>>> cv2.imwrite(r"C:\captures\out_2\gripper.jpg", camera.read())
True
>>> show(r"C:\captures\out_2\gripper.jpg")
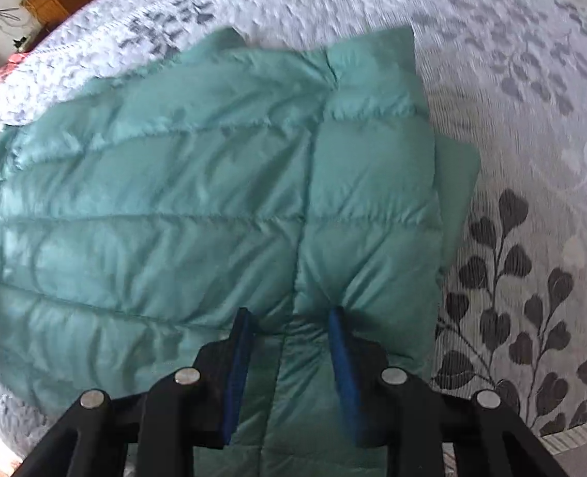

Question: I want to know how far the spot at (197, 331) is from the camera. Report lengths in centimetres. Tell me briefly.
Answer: Somewhere near 14.4 cm.

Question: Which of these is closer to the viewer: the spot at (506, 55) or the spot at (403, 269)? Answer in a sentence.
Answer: It looks like the spot at (403, 269) is nearer.

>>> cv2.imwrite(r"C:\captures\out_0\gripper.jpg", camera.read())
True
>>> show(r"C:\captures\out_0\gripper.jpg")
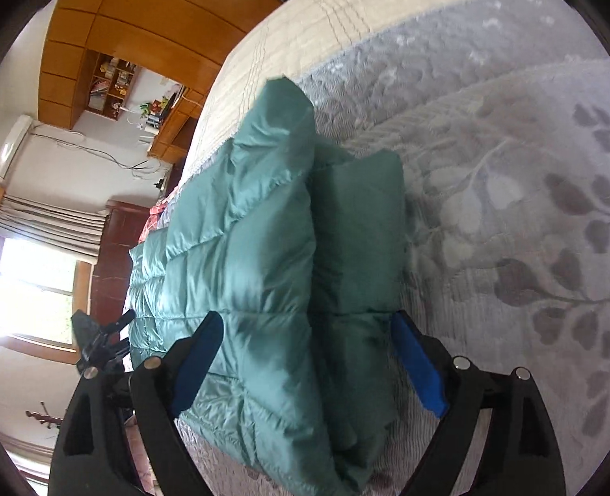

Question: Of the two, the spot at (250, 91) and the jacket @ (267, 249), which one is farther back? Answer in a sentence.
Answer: It's the spot at (250, 91).

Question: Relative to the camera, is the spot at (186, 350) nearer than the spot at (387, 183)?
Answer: Yes.

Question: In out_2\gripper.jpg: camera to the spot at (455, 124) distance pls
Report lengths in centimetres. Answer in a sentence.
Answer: The camera is 19.8 cm from the spot at (455, 124).

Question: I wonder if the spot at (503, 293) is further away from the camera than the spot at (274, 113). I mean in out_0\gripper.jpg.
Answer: No.

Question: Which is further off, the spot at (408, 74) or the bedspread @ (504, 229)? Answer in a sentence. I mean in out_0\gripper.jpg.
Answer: The more distant is the spot at (408, 74).

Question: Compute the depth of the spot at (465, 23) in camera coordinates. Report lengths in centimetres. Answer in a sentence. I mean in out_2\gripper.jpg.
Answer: The spot at (465, 23) sits about 22.5 cm away.

